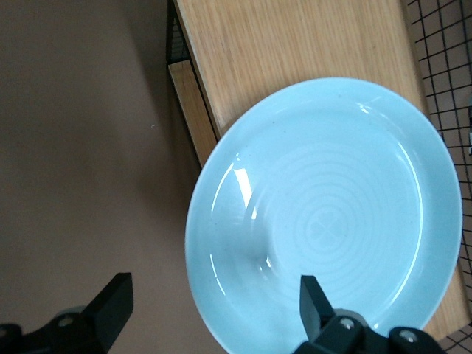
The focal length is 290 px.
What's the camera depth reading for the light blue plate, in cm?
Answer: About 18.4 cm.
